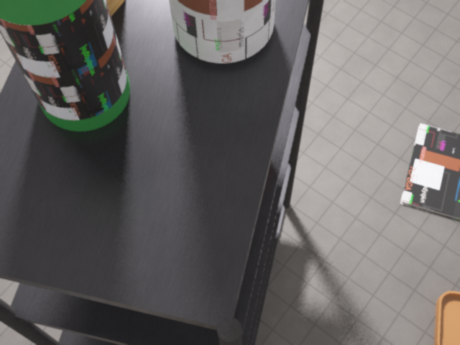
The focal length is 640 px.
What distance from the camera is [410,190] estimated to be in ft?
3.554

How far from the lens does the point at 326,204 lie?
1086 millimetres

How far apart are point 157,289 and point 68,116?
12.7 cm

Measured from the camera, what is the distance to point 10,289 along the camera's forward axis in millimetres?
1032

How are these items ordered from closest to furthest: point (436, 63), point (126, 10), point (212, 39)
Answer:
point (212, 39), point (126, 10), point (436, 63)

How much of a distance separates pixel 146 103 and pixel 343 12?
911 mm

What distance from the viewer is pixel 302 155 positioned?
44.38 inches

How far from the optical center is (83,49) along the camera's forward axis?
0.362m

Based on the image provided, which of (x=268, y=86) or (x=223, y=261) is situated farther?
(x=268, y=86)

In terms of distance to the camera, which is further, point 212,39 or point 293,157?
point 293,157

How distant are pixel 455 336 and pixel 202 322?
2.386 feet

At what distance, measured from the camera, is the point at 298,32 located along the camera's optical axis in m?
0.465

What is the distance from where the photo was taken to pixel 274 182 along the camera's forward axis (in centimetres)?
58.3

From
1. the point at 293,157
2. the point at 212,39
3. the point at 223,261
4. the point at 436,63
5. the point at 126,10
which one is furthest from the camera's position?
the point at 436,63

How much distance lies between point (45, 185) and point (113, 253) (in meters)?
0.067

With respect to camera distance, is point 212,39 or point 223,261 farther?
point 212,39

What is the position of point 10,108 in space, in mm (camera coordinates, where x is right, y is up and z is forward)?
(-152, 44, 442)

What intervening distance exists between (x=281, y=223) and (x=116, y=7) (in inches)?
25.39

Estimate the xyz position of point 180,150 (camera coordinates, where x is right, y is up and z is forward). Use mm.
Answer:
(-33, 15, 425)

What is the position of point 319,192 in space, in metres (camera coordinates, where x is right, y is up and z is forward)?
(0.154, -0.034, 1.096)

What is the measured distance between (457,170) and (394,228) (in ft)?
0.509

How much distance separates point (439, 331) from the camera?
971 millimetres

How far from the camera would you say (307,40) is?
65.2 centimetres
